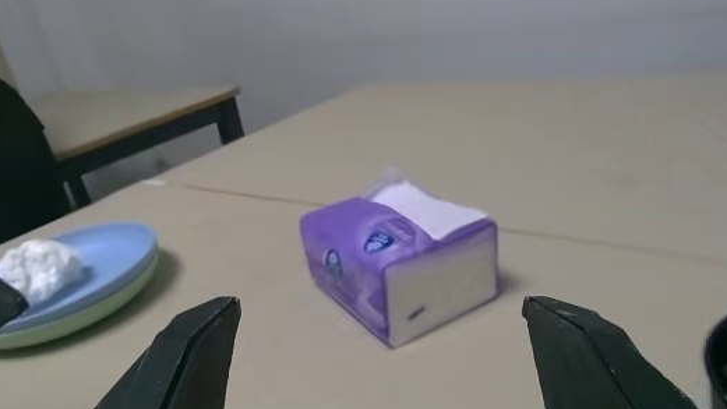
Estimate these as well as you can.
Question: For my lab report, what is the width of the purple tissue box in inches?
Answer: 3.3

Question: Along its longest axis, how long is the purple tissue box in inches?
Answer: 5.5

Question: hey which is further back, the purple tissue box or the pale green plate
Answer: pale green plate

